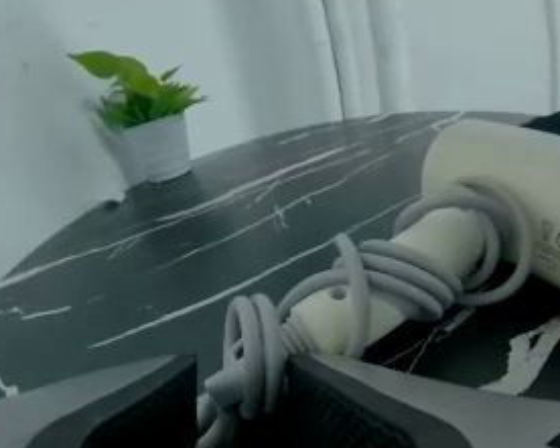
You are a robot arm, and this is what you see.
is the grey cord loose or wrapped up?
wrapped around the handle

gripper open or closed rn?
open

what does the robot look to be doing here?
It seems to be reaching for the corded appliance on the table, maybe to pick it up.

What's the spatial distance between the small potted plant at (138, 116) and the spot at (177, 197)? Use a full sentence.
From the small potted plant at (138, 116) to the spot at (177, 197) it is 15.1 cm.

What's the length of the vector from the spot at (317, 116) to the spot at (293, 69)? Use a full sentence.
The straight-line distance between the spot at (317, 116) and the spot at (293, 69) is 16.7 cm.

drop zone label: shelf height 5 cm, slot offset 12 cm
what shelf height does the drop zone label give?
5 cm

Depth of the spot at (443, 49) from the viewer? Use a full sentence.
The depth of the spot at (443, 49) is 78.9 cm.

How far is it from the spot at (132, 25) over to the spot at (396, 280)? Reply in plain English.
Straight-line distance, the spot at (132, 25) to the spot at (396, 280): 63.9 cm.

